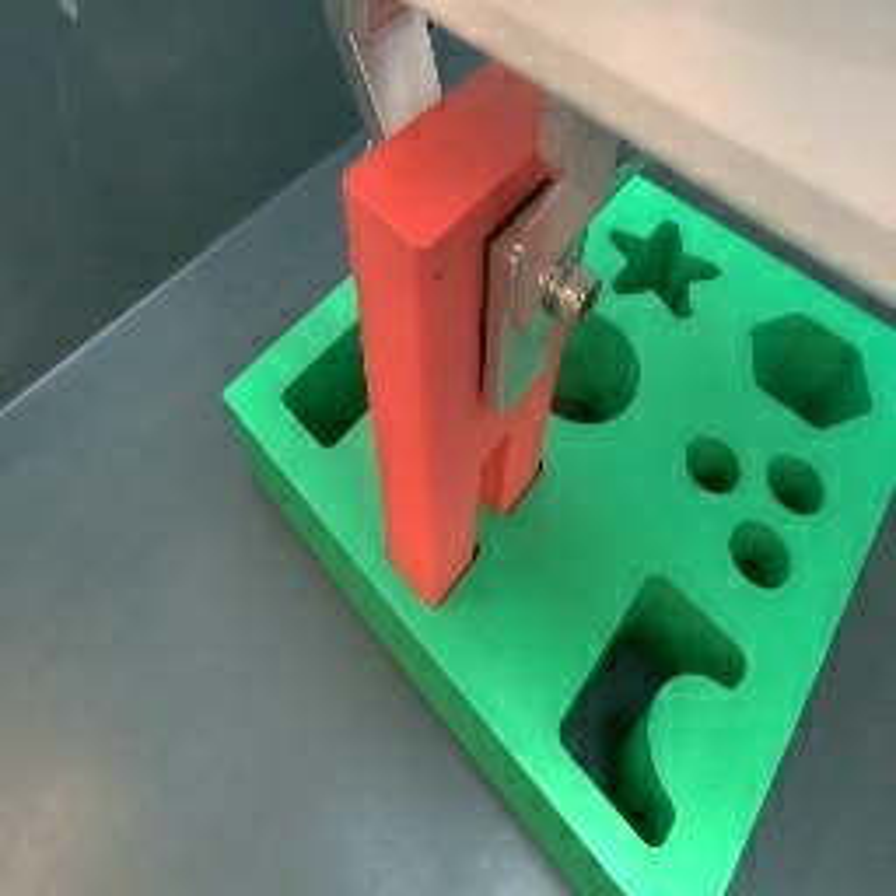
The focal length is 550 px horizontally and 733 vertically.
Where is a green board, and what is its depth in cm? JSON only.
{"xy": [631, 656], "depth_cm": 23.4}
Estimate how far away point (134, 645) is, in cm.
24.3
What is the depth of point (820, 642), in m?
0.188
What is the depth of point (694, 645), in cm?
20.4
